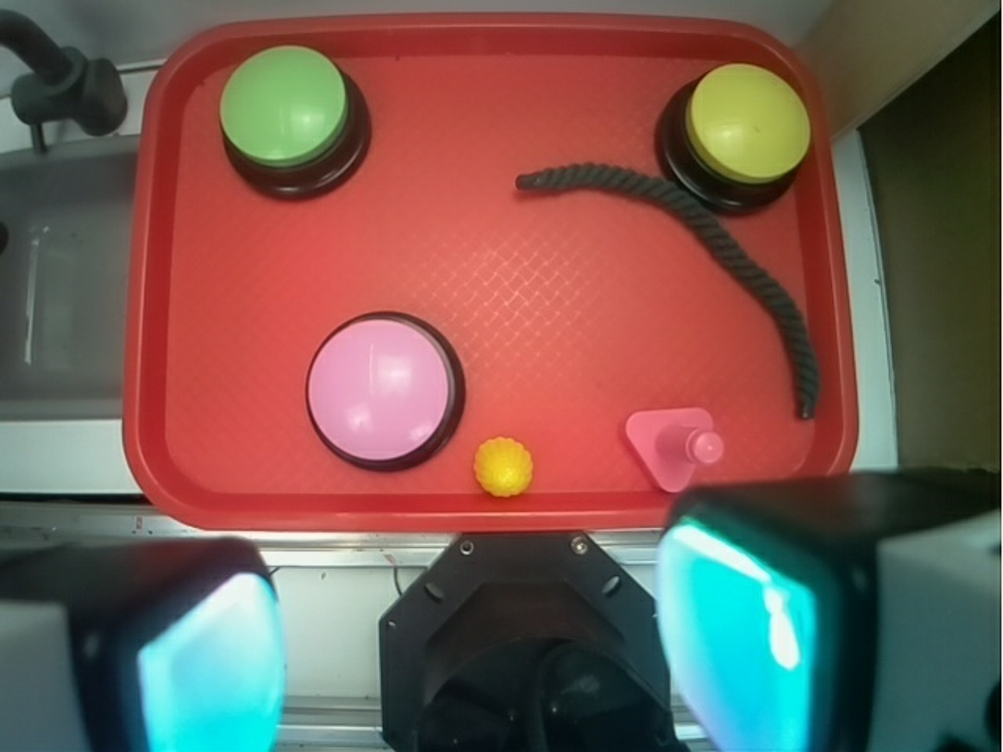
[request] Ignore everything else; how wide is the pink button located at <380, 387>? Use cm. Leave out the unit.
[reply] 7.9
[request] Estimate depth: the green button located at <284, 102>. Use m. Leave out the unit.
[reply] 0.265
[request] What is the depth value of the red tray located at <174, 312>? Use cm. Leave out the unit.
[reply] 29.1
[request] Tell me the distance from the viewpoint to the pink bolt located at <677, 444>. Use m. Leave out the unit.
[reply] 0.271
